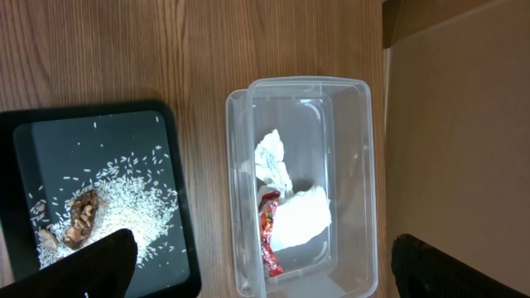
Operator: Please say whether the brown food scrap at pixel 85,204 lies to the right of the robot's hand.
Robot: no
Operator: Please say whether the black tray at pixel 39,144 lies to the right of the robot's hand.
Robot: no
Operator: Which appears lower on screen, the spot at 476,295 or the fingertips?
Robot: The spot at 476,295 is lower in the camera image.
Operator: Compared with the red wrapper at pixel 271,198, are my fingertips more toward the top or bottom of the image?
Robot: The fingertips are closer to the bottom edge than the red wrapper at pixel 271,198.
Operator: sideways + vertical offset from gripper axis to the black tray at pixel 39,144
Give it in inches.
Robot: The in-plane displacement from the gripper axis to the black tray at pixel 39,144 amounts to 10.5 in left and 2.4 in down.
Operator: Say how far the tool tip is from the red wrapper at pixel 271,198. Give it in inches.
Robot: roughly 11.2 in
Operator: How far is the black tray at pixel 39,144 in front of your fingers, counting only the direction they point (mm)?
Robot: Looks like 213 mm.
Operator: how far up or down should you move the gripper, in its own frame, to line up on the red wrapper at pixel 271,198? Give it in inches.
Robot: The gripper's vertical error to the red wrapper at pixel 271,198, expressed in its own frame, is 6.1 in down.
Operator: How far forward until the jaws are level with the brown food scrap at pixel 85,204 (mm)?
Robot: Approx. 187 mm.
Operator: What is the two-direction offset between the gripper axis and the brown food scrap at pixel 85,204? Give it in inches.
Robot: The gripper should go 8.5 in left and 5.0 in down.
